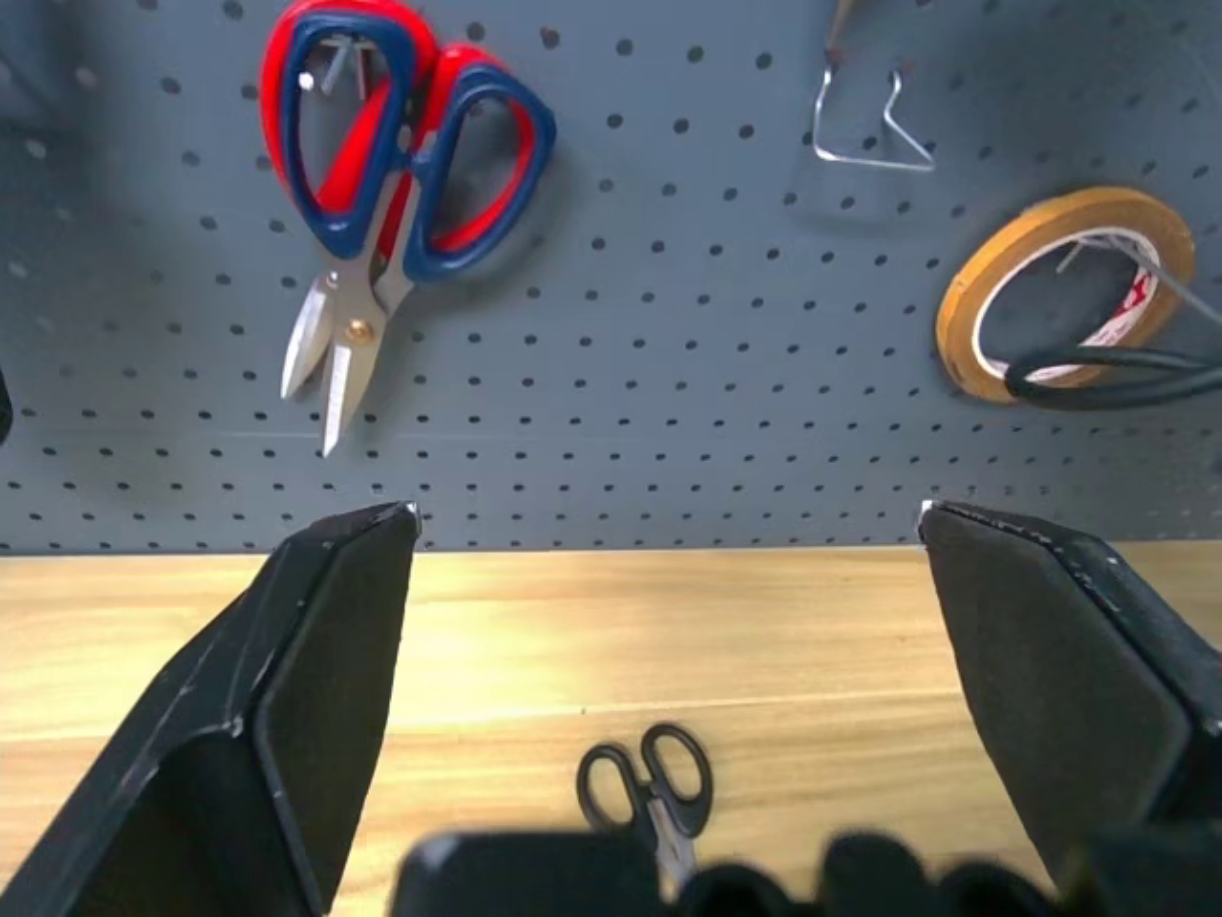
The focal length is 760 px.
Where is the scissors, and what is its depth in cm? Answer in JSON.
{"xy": [669, 820], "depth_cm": 34.6}
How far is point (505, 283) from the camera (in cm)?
30.2
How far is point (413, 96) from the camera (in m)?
0.24
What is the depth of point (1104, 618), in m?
0.07
